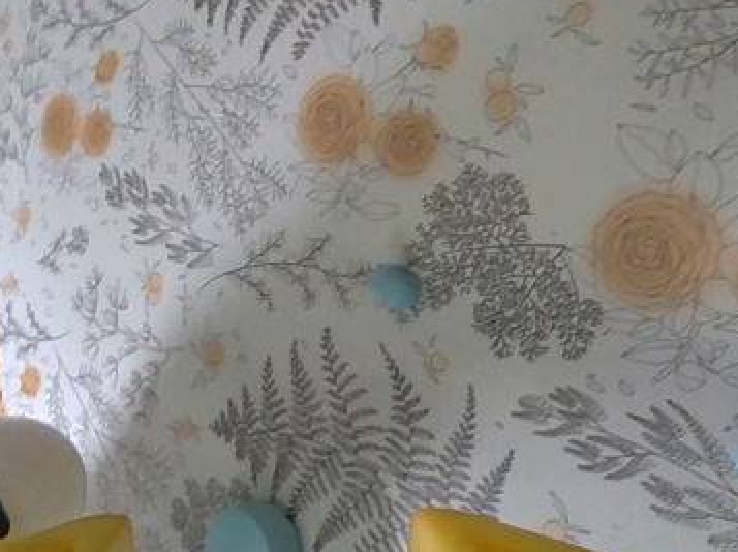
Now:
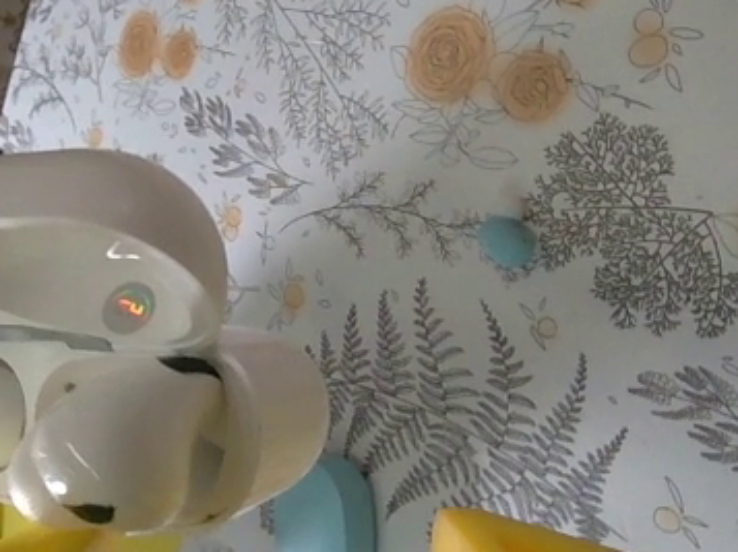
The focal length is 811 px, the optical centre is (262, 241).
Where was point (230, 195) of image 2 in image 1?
[151, 261]
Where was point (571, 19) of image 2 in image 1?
[434, 81]
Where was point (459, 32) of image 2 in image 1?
[341, 98]
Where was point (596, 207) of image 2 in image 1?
[469, 249]
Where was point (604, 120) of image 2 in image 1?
[469, 170]
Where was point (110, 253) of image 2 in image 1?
moved
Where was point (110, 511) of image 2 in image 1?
moved
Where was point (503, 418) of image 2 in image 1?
[407, 451]
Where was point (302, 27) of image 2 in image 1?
[205, 102]
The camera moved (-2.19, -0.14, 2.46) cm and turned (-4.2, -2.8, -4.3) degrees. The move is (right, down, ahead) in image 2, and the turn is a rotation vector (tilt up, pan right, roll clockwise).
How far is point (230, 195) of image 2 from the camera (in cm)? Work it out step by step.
In image 1: (151, 261)
Lens distortion: small
Corrected for the turn = (151, 261) rotated by (4.2, 2.8, 4.3) degrees = (192, 195)
Parallax in x = 192 - 230 = -38 px
Pixels from centre = 192 - 262 = -70 px
Depth = (focal length * move right - pixels from centre * move ahead) / parallax = (811 * (-2.19) - (-70) * 2.46) / (-38) = (-1776.09 - (-172.2)) / (-38) = -1603.89 / (-38) = 42.2 cm
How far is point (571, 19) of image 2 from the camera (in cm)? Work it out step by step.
In image 1: (434, 81)
Lens distortion: small
Corrected for the turn = (434, 81) rotated by (4.2, 2.8, 4.3) degrees = (493, 31)
Parallax in x = 493 - 571 = -78 px
Pixels from centre = 493 - 262 = 231 px
Depth = (focal length * move right - pixels from centre * move ahead) / parallax = (811 * (-2.19) - 231 * 2.46) / (-78) = (-1776.09 - 568.26) / (-78) = -2344.35 / (-78) = 30.1 cm
